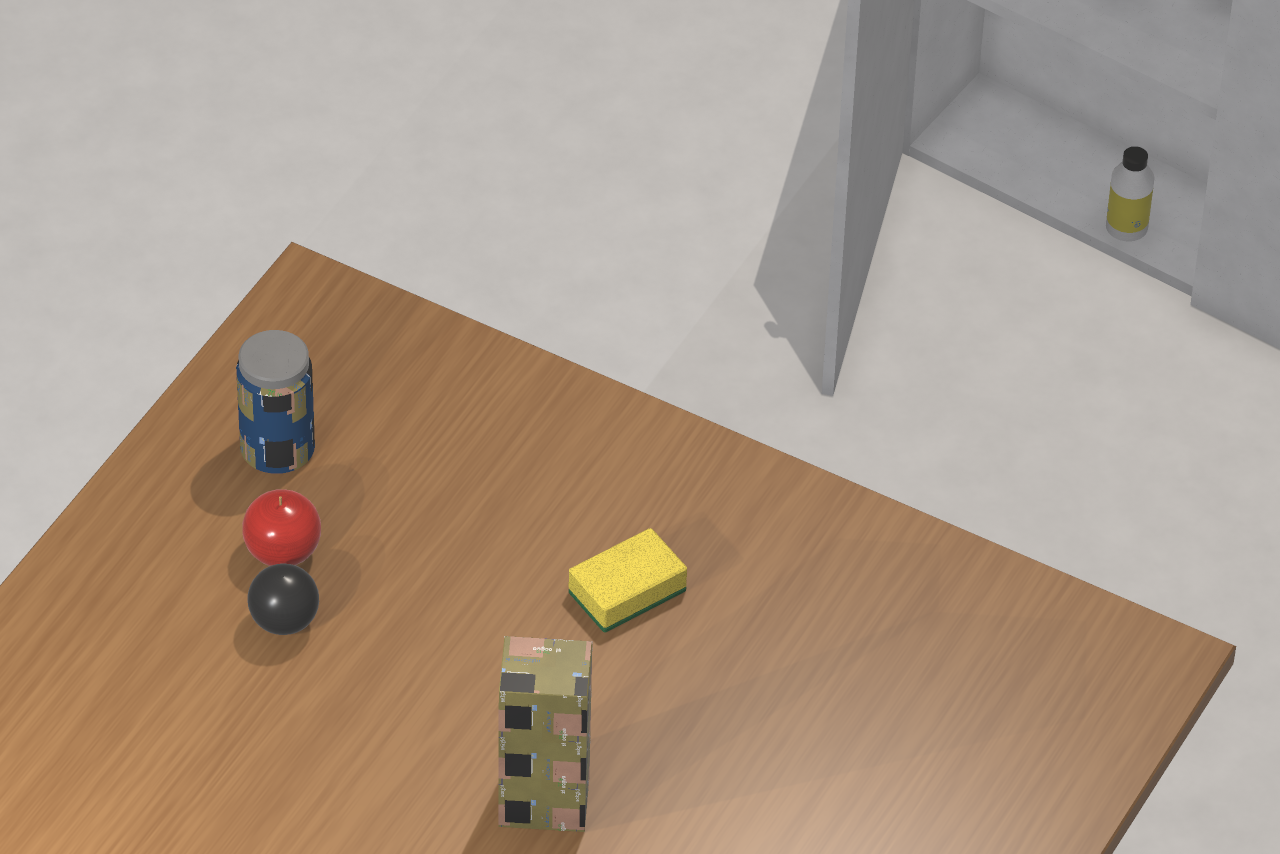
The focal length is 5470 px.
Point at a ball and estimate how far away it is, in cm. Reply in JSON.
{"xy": [283, 599], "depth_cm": 505.5}
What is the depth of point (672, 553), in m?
5.135
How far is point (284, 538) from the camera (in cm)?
511.0
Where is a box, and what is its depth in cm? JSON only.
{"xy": [544, 733], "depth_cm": 485.2}
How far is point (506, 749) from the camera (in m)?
4.873
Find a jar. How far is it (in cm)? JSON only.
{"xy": [275, 402], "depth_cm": 515.5}
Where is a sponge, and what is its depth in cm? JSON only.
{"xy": [627, 580], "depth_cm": 511.1}
